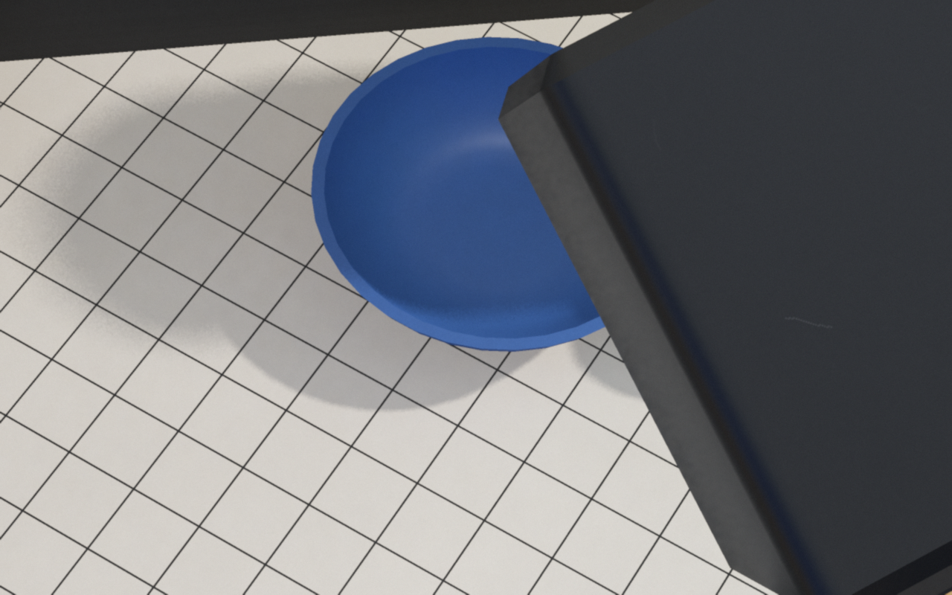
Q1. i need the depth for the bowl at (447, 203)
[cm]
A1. 62.8

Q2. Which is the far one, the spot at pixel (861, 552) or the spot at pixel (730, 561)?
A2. spot at pixel (730, 561)

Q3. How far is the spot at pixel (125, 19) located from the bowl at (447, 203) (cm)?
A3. 9.2

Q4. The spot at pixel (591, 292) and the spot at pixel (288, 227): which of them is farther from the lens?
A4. spot at pixel (288, 227)

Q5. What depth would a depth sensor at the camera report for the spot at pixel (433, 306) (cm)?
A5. 61.1

